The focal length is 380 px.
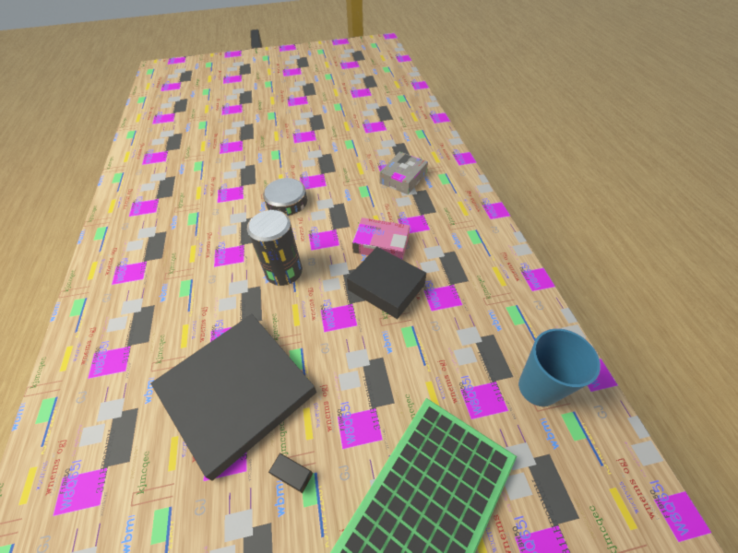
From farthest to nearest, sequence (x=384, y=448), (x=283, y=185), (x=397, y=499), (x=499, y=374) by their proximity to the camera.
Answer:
(x=283, y=185) → (x=499, y=374) → (x=384, y=448) → (x=397, y=499)

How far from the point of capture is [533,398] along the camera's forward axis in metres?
0.51

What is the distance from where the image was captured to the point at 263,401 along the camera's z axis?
508 mm

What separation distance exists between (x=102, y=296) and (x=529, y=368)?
689 millimetres

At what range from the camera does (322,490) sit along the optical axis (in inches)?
18.29

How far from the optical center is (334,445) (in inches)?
19.53

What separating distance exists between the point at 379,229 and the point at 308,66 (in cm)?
75.7

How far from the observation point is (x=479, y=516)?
430 mm

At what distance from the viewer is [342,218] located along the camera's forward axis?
0.75 m

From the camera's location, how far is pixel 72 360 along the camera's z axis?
0.58 meters

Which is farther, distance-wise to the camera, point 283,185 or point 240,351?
point 283,185

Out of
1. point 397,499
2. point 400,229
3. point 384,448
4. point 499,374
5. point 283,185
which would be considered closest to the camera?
point 397,499

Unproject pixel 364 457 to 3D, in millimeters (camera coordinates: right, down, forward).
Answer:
(-5, 233, 486)

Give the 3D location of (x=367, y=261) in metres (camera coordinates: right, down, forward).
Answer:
(-0.002, -0.026, 0.639)

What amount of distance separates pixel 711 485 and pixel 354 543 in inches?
55.67

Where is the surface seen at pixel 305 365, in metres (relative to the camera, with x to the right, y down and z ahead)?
(-0.094, 0.133, 0.565)

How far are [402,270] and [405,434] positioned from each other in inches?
10.01

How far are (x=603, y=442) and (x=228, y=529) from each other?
0.48 metres

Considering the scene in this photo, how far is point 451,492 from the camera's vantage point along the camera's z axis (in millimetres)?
448

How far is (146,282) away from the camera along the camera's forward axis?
668 millimetres

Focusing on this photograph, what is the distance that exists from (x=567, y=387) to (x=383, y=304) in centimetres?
27.8

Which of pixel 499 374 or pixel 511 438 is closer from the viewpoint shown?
pixel 511 438
